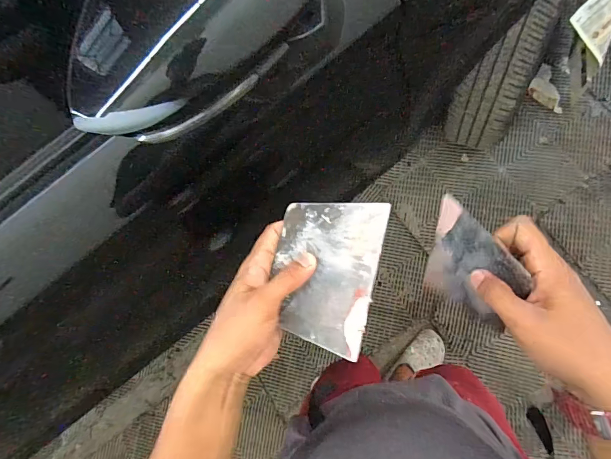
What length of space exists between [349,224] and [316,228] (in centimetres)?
3.3

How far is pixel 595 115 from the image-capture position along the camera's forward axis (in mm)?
1292

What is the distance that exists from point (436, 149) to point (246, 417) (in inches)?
46.42

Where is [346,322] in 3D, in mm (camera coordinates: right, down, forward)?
(37, 83, 340)

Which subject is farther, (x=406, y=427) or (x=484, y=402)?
(x=484, y=402)

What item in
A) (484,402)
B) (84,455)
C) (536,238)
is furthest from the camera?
(84,455)

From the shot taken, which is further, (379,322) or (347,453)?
(379,322)

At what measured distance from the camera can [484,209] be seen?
53.24 inches

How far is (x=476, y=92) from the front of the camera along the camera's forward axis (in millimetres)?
973

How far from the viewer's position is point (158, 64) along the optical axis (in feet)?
1.298

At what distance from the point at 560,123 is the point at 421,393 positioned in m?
1.236

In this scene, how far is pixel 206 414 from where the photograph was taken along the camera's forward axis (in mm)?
337

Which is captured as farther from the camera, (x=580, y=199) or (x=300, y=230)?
(x=580, y=199)

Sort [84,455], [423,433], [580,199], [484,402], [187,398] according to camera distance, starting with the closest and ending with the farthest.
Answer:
[187,398] → [423,433] → [484,402] → [580,199] → [84,455]

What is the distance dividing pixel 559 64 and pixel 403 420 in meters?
1.444

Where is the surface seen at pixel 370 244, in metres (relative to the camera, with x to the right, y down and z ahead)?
(0.062, 0.014, 0.360)

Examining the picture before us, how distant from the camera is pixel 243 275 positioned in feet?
1.174

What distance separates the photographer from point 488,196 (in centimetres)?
133.8

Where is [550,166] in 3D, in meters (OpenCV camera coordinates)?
(0.892, -0.227, 1.330)

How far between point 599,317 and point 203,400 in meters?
0.326

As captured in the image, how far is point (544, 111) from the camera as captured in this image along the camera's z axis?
1336 mm

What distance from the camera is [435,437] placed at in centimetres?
36.6

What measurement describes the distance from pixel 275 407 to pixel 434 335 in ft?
2.104
